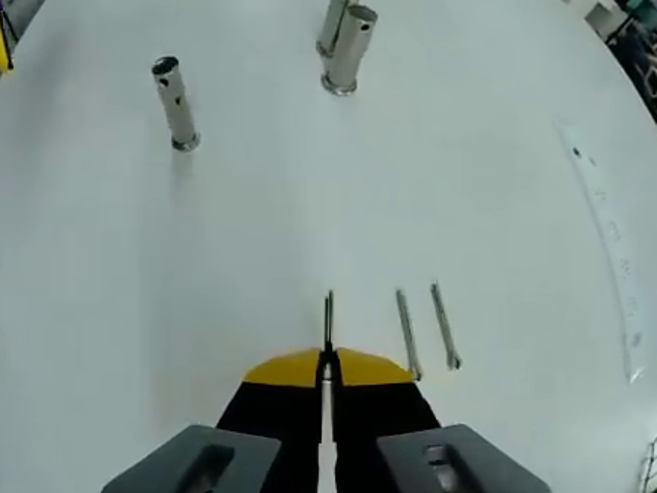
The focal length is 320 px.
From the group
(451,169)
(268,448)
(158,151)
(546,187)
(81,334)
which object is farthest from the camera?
(546,187)

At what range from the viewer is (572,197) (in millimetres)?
239

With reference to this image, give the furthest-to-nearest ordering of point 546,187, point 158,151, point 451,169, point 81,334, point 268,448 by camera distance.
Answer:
1. point 546,187
2. point 451,169
3. point 158,151
4. point 81,334
5. point 268,448

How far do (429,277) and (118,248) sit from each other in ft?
0.60

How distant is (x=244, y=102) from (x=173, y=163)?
63mm

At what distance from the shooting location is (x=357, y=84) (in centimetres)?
21.4

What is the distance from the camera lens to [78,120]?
162 mm

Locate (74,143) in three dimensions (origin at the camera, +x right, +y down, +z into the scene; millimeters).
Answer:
(-174, -65, 158)

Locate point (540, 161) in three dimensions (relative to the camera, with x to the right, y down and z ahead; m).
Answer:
(0.198, -0.072, 0.240)

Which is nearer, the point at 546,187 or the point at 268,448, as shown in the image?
the point at 268,448

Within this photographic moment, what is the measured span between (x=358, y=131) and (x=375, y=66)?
2.84 inches

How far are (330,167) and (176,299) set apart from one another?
11.9 cm

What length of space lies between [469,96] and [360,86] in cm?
10.7

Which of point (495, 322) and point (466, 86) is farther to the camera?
point (466, 86)

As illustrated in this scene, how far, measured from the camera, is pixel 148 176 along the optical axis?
0.17 meters

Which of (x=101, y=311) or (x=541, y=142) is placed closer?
(x=101, y=311)

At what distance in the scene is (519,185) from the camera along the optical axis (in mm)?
224

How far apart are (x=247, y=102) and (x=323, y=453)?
22.0 centimetres

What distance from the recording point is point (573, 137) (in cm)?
27.0

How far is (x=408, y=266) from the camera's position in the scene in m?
0.18

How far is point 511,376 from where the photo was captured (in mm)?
180

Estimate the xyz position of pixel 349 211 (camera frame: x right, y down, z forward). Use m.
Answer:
(0.013, -0.021, 0.186)

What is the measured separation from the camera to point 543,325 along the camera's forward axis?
0.20 meters
